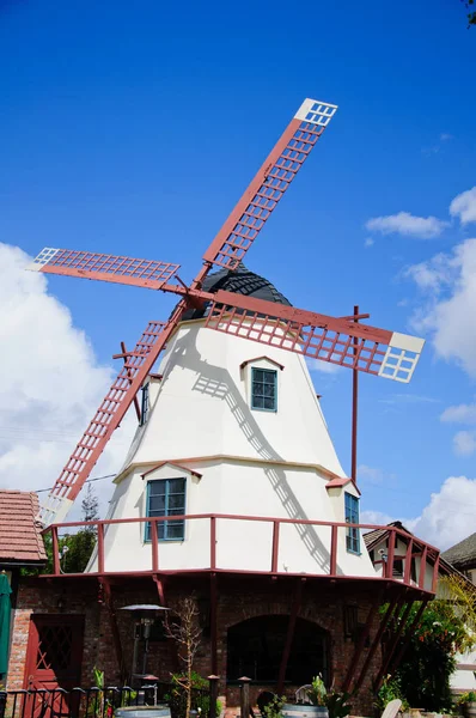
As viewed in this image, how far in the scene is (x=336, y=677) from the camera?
1541 cm

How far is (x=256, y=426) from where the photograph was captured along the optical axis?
56.3ft

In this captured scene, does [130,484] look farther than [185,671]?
Yes

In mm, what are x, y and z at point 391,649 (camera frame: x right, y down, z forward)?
(3247, 6127, 16500)

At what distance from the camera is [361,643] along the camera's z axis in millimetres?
15094

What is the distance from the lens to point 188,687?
13148 mm

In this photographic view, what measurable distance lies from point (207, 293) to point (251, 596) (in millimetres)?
6843

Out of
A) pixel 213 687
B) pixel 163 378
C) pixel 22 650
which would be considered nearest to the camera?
pixel 213 687

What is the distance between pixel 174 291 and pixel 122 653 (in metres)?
7.95

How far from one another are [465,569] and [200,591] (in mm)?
20210

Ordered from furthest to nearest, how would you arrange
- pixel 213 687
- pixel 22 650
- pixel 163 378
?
1. pixel 163 378
2. pixel 22 650
3. pixel 213 687

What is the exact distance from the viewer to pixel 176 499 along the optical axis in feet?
52.8

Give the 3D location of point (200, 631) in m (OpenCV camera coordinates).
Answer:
(-0.71, 5.10, 14.63)

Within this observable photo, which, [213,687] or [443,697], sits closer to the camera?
[213,687]

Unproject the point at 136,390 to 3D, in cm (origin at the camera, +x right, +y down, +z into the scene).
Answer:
(-229, 72, 1773)

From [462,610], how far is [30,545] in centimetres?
1597

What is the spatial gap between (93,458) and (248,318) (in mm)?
4682

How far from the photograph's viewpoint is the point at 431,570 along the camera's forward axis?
28391 millimetres

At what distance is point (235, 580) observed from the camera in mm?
14680

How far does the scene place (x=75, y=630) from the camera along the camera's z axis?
16.0m

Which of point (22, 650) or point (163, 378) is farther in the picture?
point (163, 378)

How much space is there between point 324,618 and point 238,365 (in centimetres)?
577

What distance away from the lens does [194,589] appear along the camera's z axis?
15.1m
